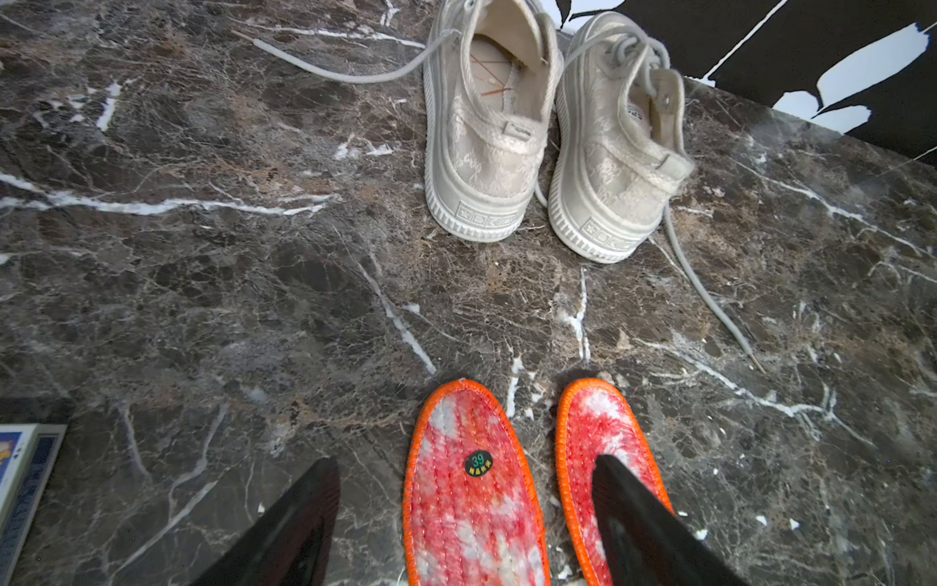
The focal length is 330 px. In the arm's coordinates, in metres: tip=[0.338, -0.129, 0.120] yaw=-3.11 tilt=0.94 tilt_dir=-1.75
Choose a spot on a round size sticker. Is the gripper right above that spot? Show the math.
Round size sticker: at (479, 460)
Going straight down, the gripper lands at: (412, 460)
Error right in the picture ≈ 0.038 m
Error up in the picture ≈ 0.000 m
Picture right, in the arm's axes = (cos(yaw), sin(yaw)) = (cos(-3.11), sin(-3.11)) = (-1.000, -0.032)
Picture up, in the arm's axes = (-sin(yaw), cos(yaw)) = (0.032, -1.000)
Move = error right × picture right + error up × picture up = 0.038 × (-1.000, -0.032) + 0.000 × (0.032, -1.000) = (-0.038, -0.001) m
Goal = tip + move = (0.338, -0.129) + (-0.038, -0.001) = (0.300, -0.130) m
Distance to move = √((-0.038)² + (-0.001)²) = 0.038 m
Lined up (within 0.02 m)? 0.038 ≥ 0.02, so no
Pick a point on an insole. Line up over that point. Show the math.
Insole: at (496, 68)
Going straight down, the gripper lands at: (412, 460)
Error right in the picture ≈ 0.055 m
Error up in the picture ≈ 0.296 m
Picture right, in the arm's axes = (cos(yaw), sin(yaw)) = (cos(-3.11), sin(-3.11)) = (-1.000, -0.032)
Picture up, in the arm's axes = (-sin(yaw), cos(yaw)) = (0.032, -1.000)
Move = error right × picture right + error up × picture up = 0.055 × (-1.000, -0.032) + 0.296 × (0.032, -1.000) = (-0.046, -0.298) m
Goal = tip + move = (0.338, -0.129) + (-0.046, -0.298) = (0.292, -0.427) m
Distance to move = √((-0.046)² + (-0.298)²) = 0.302 m
Lined up already (within 0.02 m)? 0.302 ≥ 0.02, so no
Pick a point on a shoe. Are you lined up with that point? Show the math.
Shoe: at (622, 165)
Going straight down, the gripper lands at: (412, 460)
Error right in the picture ≈ 0.120 m
Error up in the picture ≈ 0.163 m
Picture right, in the arm's axes = (cos(yaw), sin(yaw)) = (cos(-3.11), sin(-3.11)) = (-1.000, -0.032)
Picture up, in the arm's axes = (-sin(yaw), cos(yaw)) = (0.032, -1.000)
Move = error right × picture right + error up × picture up = 0.120 × (-1.000, -0.032) + 0.163 × (0.032, -1.000) = (-0.115, -0.167) m
Goal = tip + move = (0.338, -0.129) + (-0.115, -0.167) = (0.223, -0.296) m
Distance to move = √((-0.115)² + (-0.167)²) = 0.203 m
Lined up (within 0.02 m)? 0.203 ≥ 0.02, so no
